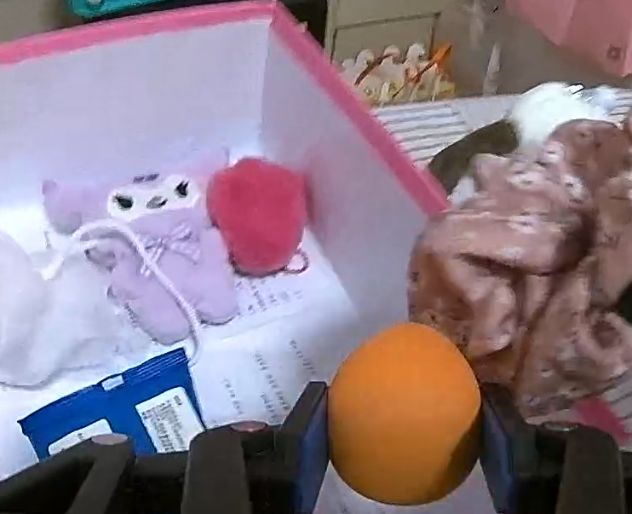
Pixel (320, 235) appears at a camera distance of 345 mm.
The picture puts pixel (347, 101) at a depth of 279 mm.
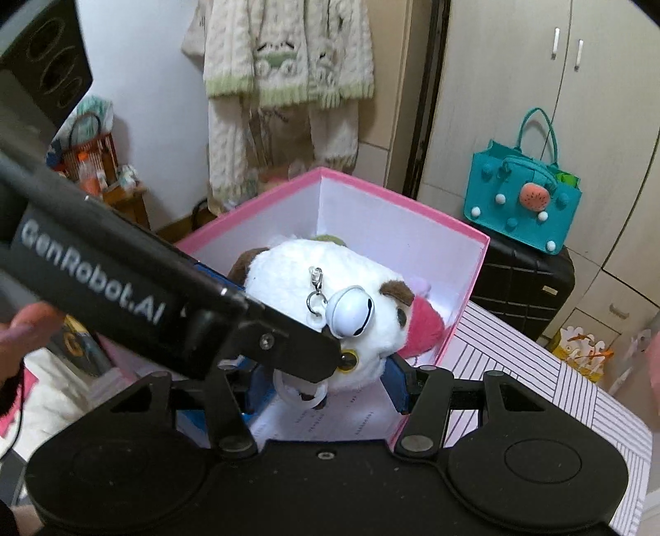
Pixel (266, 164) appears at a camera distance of 1326 mm.
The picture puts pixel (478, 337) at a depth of 319 mm.
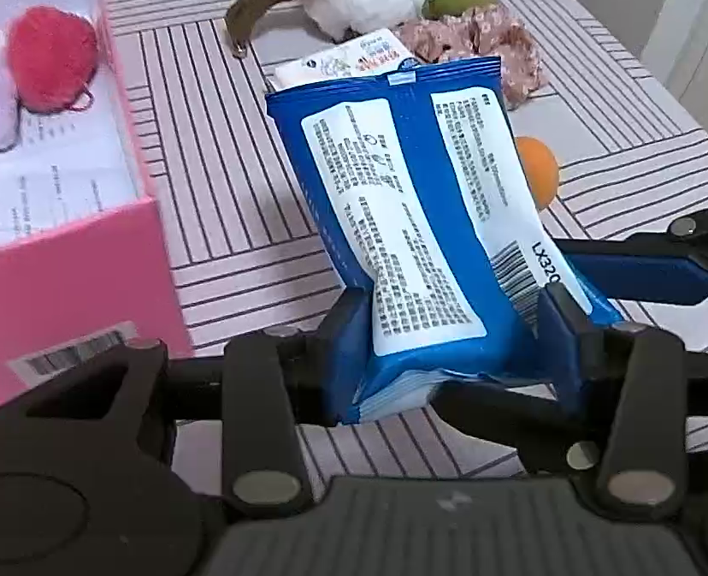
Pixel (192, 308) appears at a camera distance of 283 mm.
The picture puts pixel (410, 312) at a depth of 154 mm.
